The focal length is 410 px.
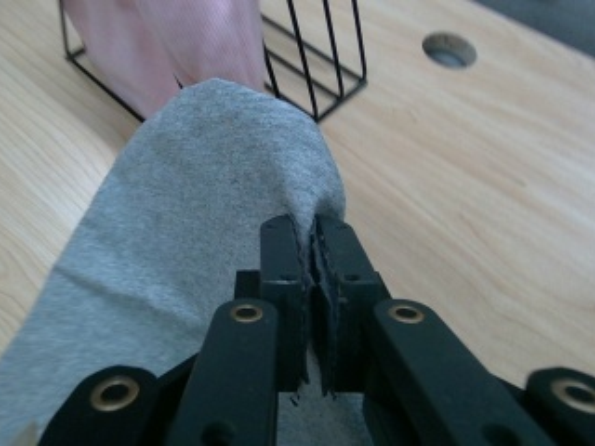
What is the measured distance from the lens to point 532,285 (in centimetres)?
26.6

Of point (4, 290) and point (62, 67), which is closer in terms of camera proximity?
point (4, 290)

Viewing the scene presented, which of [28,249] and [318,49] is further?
[318,49]

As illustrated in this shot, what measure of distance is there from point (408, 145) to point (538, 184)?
9.7cm

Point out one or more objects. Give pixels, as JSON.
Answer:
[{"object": "grey cloth", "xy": [192, 203]}]

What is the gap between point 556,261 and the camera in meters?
0.277

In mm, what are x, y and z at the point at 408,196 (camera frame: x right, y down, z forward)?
(77, -19, 288)

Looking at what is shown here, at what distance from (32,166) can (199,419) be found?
0.932ft

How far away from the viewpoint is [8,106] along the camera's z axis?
11.32 inches

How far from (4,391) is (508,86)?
42.0cm

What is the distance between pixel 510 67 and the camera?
1.216ft

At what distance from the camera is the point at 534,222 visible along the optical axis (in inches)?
11.43

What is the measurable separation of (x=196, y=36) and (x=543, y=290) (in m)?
0.254

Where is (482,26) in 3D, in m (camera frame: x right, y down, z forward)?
(0.176, -0.188, 0.397)

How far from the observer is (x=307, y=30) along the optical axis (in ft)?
1.203

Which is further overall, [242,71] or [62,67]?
[62,67]

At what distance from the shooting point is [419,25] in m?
0.388

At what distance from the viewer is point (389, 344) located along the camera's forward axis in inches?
2.49
